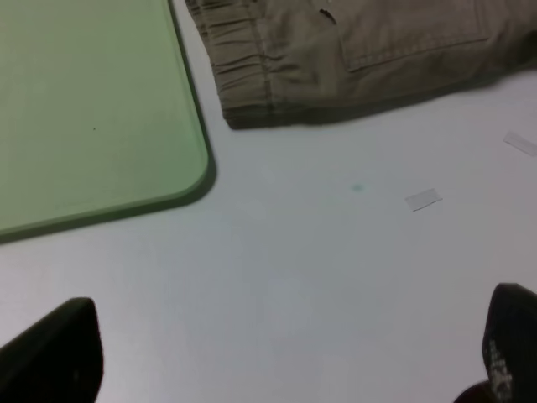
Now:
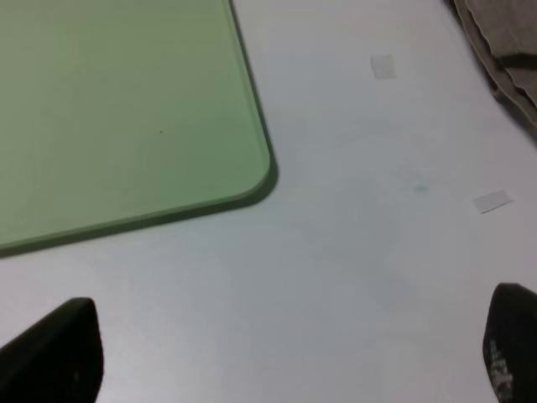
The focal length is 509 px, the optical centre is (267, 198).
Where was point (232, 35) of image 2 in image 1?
[171, 31]
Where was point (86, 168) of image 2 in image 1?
[13, 164]
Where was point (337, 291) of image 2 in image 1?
[274, 289]
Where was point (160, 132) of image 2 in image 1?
[95, 127]
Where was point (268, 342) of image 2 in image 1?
[204, 341]
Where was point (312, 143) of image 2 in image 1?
[252, 142]
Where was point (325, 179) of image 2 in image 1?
[264, 177]
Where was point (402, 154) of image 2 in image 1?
[339, 154]
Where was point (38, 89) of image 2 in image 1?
out of view
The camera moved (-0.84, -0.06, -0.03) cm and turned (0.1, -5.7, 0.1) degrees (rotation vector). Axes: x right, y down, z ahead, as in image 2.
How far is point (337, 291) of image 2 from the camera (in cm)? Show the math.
In image 1: (274, 289)
Lens distortion: small
With the camera's turn undone = (274, 289) rotated by (-0.1, 5.7, -0.1) degrees = (325, 290)
Parallax in x = 325 - 337 = -12 px
Pixels from centre = 325 - 267 = 58 px
Depth = (focal length * move right - pixels from centre * move ahead) / parallax = (509 * (-0.84) - 58 * (-0.03)) / (-12) = (-427.56 - (-1.74)) / (-12) = -425.82 / (-12) = 35.5 cm
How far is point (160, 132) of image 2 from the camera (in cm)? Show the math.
In image 1: (95, 127)
Lens distortion: small
With the camera's turn undone = (95, 127) rotated by (-0.1, 5.7, -0.1) degrees = (150, 130)
Parallax in x = 150 - 160 = -10 px
Pixels from centre = 150 - 267 = -117 px
Depth = (focal length * move right - pixels from centre * move ahead) / parallax = (509 * (-0.84) - (-117) * (-0.03)) / (-10) = (-427.56 - 3.51) / (-10) = -431.07 / (-10) = 43.1 cm
